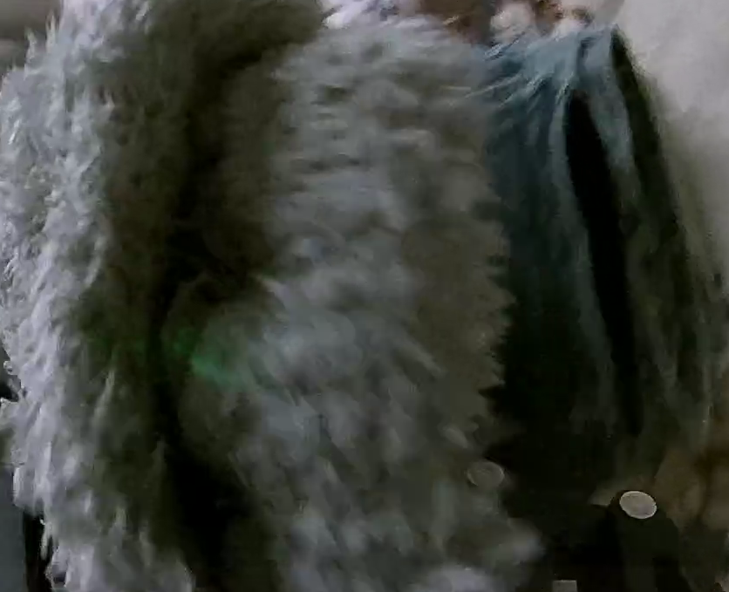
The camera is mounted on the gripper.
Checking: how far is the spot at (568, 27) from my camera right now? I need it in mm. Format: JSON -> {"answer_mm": 239}
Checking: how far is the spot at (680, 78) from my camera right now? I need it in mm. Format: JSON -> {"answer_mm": 207}
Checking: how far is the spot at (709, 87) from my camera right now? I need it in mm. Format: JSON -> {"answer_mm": 198}
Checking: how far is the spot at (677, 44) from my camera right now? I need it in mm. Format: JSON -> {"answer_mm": 203}
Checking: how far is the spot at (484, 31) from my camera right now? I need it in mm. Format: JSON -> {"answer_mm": 274}
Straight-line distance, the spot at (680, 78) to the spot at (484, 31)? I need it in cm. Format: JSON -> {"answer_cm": 11.8}
